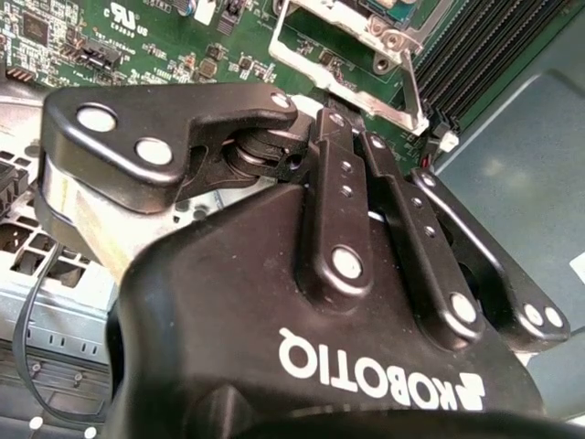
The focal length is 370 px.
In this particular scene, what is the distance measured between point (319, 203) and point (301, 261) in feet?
0.046

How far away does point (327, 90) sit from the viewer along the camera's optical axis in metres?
0.136

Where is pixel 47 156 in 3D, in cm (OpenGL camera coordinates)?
(-4.7, 1.2, -6.9)

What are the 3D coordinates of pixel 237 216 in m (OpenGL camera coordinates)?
(-0.010, 0.000, -0.069)

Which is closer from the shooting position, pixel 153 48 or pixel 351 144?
pixel 351 144

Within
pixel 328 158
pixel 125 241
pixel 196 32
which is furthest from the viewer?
pixel 196 32

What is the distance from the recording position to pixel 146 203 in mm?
68

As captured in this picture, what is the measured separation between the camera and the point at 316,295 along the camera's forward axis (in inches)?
2.37

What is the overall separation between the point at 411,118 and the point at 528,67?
2.42 inches

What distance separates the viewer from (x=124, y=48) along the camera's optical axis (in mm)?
180

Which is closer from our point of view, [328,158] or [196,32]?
[328,158]

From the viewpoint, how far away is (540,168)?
0.153 m

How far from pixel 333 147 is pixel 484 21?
12.7cm

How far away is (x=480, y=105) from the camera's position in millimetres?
192

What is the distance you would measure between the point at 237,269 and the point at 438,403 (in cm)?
3.9

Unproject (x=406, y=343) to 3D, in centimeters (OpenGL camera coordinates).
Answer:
(2.0, -2.2, -6.4)

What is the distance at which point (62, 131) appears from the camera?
6.2 centimetres

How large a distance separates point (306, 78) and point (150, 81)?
0.083 metres

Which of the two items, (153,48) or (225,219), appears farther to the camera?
(153,48)

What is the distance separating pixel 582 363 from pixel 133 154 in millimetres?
140

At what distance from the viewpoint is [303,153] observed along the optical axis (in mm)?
109

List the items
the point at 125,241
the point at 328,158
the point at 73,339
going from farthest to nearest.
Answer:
the point at 73,339 > the point at 328,158 > the point at 125,241

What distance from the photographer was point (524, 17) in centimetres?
16.2
